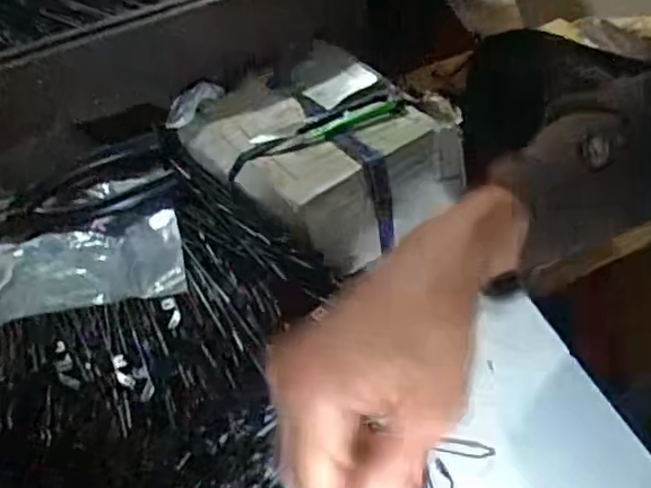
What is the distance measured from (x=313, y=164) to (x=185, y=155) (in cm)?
10.1

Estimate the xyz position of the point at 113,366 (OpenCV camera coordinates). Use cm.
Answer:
(-10.8, 6.3, 35.7)

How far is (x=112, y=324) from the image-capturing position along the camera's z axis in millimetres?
373

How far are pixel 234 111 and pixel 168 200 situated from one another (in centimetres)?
8.5

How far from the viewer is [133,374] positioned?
357 millimetres

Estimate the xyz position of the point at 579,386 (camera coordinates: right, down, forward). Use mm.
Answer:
(138, 78, 366)

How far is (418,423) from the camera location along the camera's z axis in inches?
9.86

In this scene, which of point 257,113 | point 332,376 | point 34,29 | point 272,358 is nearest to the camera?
point 332,376

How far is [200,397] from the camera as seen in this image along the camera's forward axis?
1.162 ft

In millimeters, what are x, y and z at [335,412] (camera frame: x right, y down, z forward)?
(4, 61, 246)

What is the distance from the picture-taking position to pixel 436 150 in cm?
41.2

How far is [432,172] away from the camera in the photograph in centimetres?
41.9

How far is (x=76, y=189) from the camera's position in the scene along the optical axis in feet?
1.503

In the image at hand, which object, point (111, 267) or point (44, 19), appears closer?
point (111, 267)

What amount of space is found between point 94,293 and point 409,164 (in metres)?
0.193

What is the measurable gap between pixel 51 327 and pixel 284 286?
0.124m

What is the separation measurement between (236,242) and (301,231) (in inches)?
1.65

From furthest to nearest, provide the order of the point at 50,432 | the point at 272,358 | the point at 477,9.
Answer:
the point at 477,9 → the point at 50,432 → the point at 272,358

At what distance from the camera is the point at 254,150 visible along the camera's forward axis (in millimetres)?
444

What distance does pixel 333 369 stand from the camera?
248 millimetres

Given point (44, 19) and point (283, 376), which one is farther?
point (44, 19)

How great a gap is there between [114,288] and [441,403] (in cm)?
21.4

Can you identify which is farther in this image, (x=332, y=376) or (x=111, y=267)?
(x=111, y=267)
